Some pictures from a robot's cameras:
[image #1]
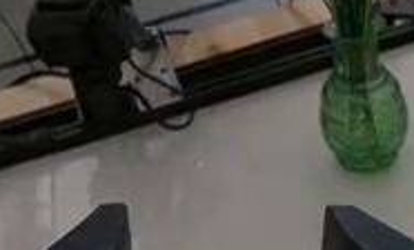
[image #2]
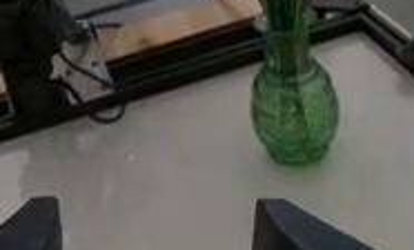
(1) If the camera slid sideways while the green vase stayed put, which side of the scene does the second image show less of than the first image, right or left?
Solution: left
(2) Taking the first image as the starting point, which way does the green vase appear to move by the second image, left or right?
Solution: left
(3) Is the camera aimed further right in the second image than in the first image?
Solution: yes
